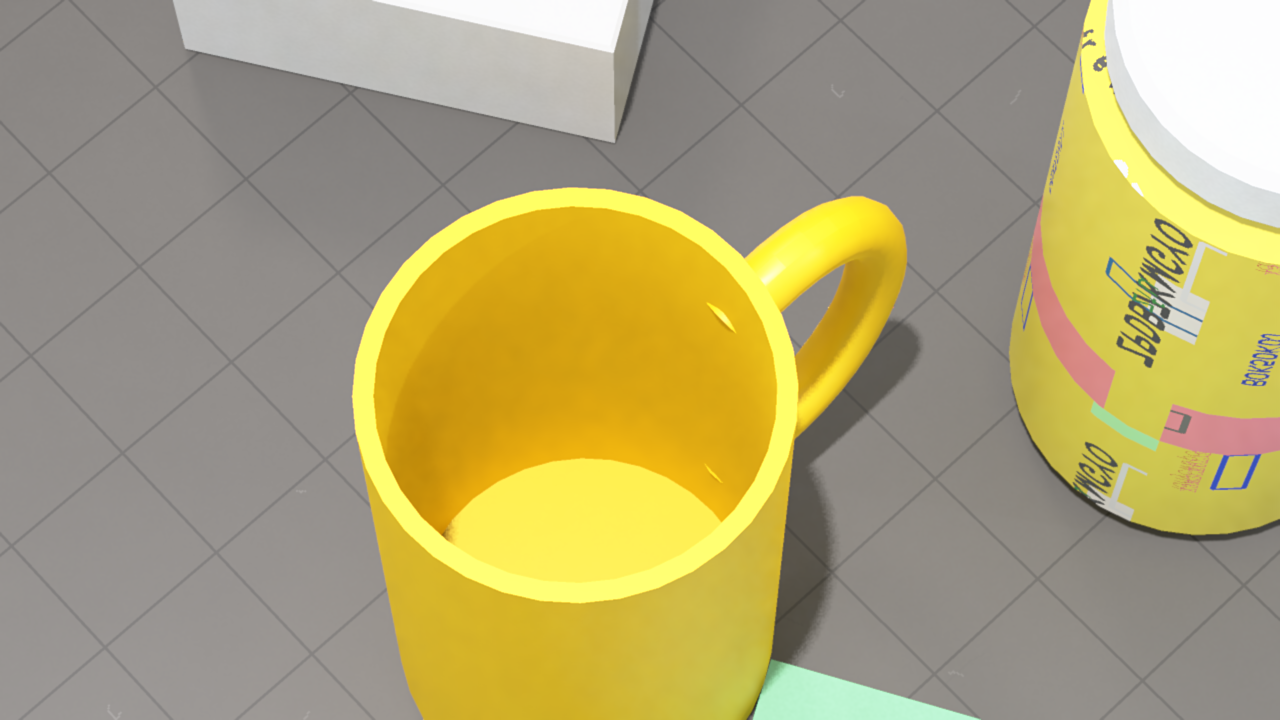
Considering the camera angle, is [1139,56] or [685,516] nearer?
[1139,56]

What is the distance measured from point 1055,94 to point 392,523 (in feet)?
0.650

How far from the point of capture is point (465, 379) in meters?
0.613

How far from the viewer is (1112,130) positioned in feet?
1.824

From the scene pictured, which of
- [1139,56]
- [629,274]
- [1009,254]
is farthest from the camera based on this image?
[1009,254]

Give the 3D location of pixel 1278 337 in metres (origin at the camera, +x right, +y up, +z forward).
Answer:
(0.097, 0.003, 0.575)

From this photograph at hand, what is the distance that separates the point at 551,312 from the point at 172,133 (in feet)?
0.399

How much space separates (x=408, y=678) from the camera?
25.40 inches

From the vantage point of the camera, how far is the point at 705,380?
61.0 cm

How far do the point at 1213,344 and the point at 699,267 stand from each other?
0.266ft

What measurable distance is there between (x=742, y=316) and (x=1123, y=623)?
0.125 m

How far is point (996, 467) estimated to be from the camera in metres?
0.671

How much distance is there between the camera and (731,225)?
2.257ft

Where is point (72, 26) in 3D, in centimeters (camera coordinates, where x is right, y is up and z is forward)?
(-10.6, 6.2, 70.3)

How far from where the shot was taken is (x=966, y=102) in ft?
2.288

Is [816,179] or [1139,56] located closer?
[1139,56]

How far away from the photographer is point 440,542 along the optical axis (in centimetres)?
54.6
